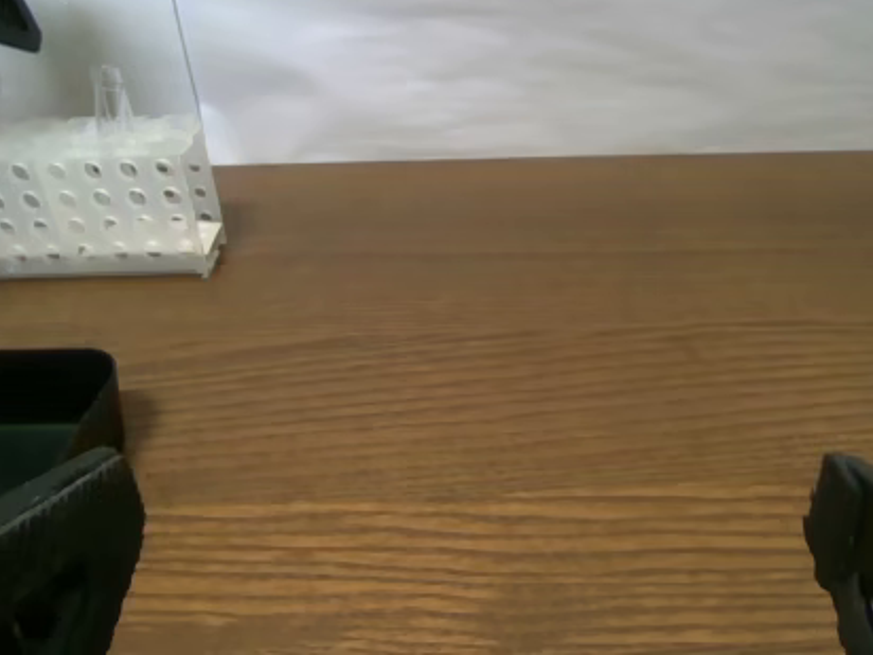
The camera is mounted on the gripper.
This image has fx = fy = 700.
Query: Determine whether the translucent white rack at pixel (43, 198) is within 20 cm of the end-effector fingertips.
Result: No
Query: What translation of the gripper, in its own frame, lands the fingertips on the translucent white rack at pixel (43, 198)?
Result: Left by 28.1 cm / down by 9.0 cm / forward by 33.6 cm
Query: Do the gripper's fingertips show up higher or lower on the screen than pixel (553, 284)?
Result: Lower
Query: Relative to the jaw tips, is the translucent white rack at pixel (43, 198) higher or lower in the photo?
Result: Higher
